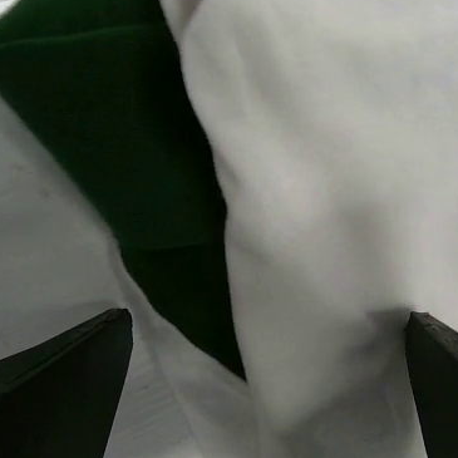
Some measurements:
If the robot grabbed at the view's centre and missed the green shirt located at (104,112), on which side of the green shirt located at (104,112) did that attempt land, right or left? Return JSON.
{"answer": "right"}

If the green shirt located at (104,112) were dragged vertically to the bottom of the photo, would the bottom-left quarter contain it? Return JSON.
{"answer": "yes"}

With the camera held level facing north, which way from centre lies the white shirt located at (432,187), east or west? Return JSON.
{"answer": "east"}

